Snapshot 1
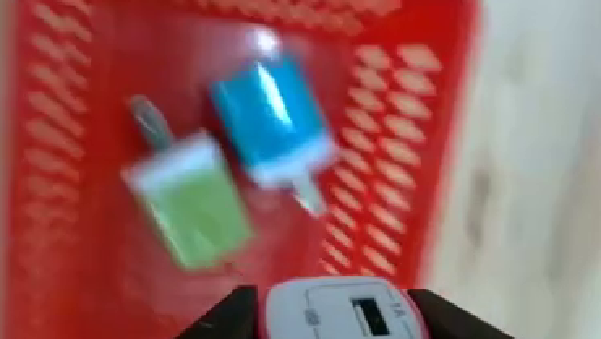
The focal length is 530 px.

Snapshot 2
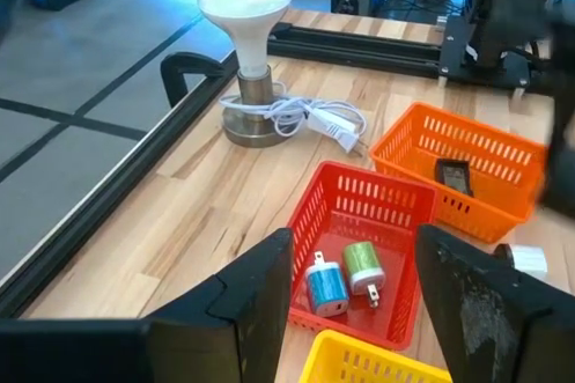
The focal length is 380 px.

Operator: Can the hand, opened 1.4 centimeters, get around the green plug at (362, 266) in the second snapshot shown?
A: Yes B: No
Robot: B
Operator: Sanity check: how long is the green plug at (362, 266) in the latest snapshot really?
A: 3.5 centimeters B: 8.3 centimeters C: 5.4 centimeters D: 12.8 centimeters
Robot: C
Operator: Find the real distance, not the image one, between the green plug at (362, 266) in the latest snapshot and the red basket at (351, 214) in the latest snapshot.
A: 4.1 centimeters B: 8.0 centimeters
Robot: B
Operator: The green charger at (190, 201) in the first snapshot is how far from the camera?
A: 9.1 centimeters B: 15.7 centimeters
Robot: B
